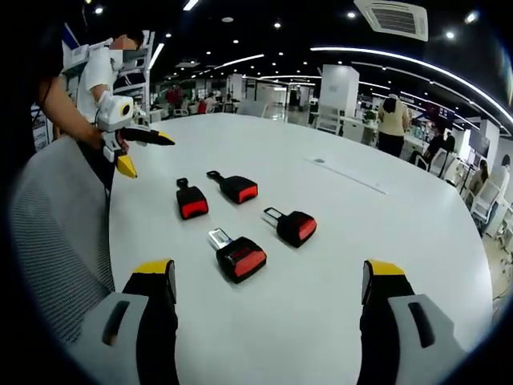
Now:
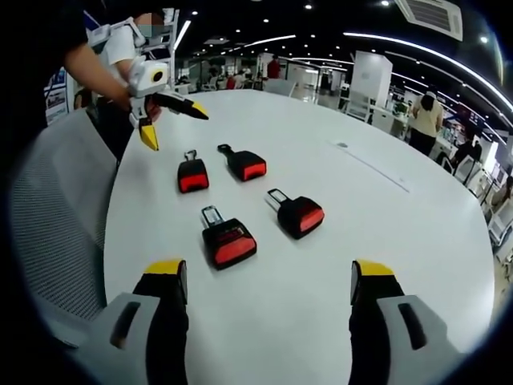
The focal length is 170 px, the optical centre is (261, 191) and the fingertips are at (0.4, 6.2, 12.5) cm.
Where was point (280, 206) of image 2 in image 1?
[278, 222]
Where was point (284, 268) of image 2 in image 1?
[292, 273]
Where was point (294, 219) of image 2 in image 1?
[292, 231]
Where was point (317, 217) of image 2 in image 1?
[311, 227]
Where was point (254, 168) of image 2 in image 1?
[247, 190]
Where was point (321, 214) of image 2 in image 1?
[313, 224]
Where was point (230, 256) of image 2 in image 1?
[246, 270]
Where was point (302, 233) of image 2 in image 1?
[301, 241]
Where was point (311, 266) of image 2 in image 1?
[314, 268]
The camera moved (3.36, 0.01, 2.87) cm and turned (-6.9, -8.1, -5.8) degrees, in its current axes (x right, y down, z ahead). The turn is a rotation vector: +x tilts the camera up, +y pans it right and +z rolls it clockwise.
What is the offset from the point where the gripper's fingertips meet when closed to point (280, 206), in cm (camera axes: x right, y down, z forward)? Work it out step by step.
In image 1: (278, 222)
Lens distortion: small
With the camera's turn undone = (278, 222) rotated by (6.9, 8.1, 5.8) degrees = (300, 204)
Parallax in x = 300 − 280 = 20 px
Pixels from centre = 300 − 261 = 39 px
Depth = (focal length × move right − pixels from centre × move ahead) ÷ parallax = (170 × 3.36 − 39 × 2.87) ÷ 20 = (571.2 − 111.93) ÷ 20 = 459.27 ÷ 20 = 23.0 cm
Right of the camera = (x − centre x) × depth ÷ focal length = (280 − 261) × 23.0 ÷ 170 = 2.6 cm
Down from the camera = (y − centre y) × depth ÷ focal length = (206 − 191) × 23.0 ÷ 170 = 2.0 cm
Offset = (right, down, depth) − fingertips = (2.6, 2.0, 23.0) − (0.4, 6.2, 12.5) = (2.2, -4.2, 10.5) cm
Would closing now pinch that exact spot? no
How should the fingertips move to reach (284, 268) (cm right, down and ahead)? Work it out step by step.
In image 1: (292, 273)
Lens distortion: small
With the camera's turn undone = (292, 273) rotated by (6.9, 8.1, 5.8) degrees = (308, 255)
Parallax in x = 308 − 284 = 24 px
Pixels from centre = 308 − 261 = 47 px
Depth = (focal length × move right − pixels from centre × move ahead) ÷ parallax = (170 × 3.36 − 47 × 2.87) ÷ 24 = (571.2 − 134.89) ÷ 24 = 436.31 ÷ 24 = 18.2 cm
Right of the camera ≈ 2.7 cm
Down from the camera ≈ 9.0 cm
Offset = (right, down, depth) − fingertips = (2.7, 9.0, 18.2) − (0.4, 6.2, 12.5) = (2.3, 2.8, 5.7) cm
Would closing now pinch that exact spot? no
